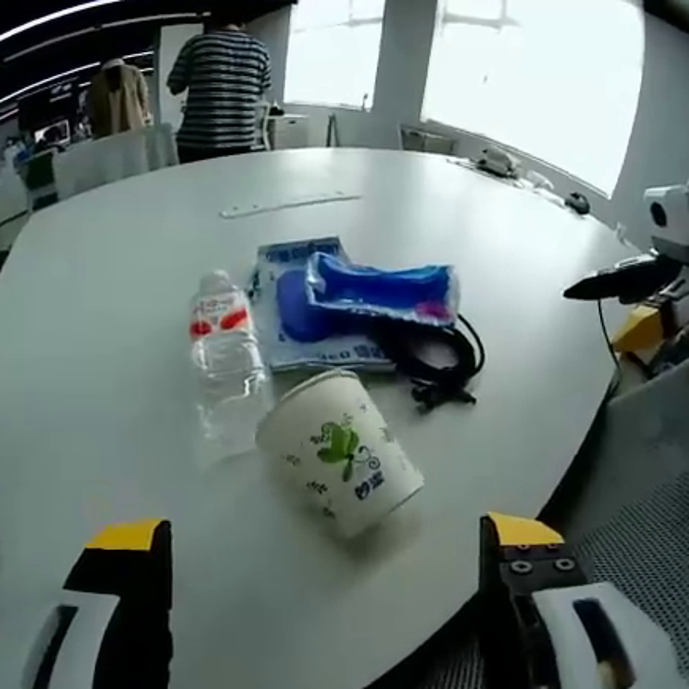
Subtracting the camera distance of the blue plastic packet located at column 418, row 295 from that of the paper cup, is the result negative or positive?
Negative.
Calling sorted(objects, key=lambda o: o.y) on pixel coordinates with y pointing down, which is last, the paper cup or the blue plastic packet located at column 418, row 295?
The paper cup.
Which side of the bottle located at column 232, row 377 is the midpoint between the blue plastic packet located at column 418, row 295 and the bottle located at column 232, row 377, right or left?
Right.
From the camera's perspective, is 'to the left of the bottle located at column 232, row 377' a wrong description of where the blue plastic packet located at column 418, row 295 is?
Yes.
